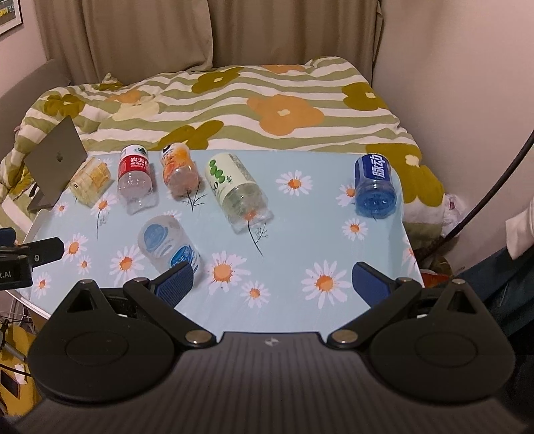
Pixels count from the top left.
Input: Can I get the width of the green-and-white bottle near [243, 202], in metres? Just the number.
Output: 0.058
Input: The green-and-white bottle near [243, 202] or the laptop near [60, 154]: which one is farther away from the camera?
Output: laptop
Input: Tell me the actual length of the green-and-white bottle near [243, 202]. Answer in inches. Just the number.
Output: 4.8
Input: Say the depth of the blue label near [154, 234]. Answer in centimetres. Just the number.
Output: 26.8
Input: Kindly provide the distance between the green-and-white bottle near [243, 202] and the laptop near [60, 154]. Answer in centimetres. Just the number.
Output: 80.2
